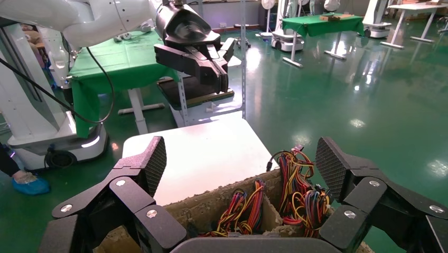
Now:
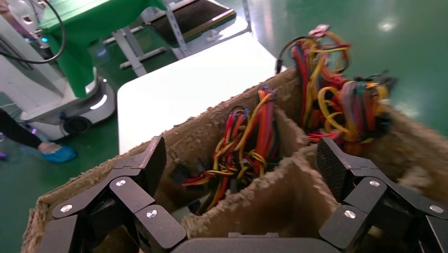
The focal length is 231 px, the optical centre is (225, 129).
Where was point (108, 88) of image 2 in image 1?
[102, 130]
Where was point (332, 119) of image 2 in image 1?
[298, 211]
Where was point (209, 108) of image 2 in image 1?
[220, 187]
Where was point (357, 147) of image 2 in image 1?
[312, 232]
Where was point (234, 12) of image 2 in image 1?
[233, 92]
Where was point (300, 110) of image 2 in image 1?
[279, 199]
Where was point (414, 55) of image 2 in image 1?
[374, 157]
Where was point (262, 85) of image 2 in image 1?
[258, 178]
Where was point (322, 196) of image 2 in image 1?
out of view
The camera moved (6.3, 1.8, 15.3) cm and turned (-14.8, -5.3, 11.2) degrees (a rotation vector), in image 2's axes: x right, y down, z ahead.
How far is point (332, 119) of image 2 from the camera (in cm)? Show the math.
In image 1: (298, 211)
Lens distortion: small
Without the rotation = (298, 211) rotated by (14.8, 5.3, -11.2) degrees = (327, 133)
Disparity in y = 133 - 119 = 14 px
Pixels from centre = 133 - 129 = 4 px
Depth = (focal length * move down - pixels from centre * move ahead) / disparity = (231 * 1.8 - 4 * 15.3) / 14 = (415.8 - 61.2) / 14 = 354.6 / 14 = 25.3 cm
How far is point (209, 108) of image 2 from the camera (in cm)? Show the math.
In image 1: (220, 187)
Lens distortion: small
Without the rotation = (220, 187) rotated by (14.8, 5.3, -11.2) degrees = (247, 124)
Disparity in x = 247 - 209 = 38 px
Pixels from centre = 247 - 225 = 22 px
Depth = (focal length * move right - pixels from centre * move ahead) / disparity = (231 * 6.3 - 22 * 15.3) / 38 = (1455.3 - 336.6) / 38 = 1118.7 / 38 = 29.4 cm
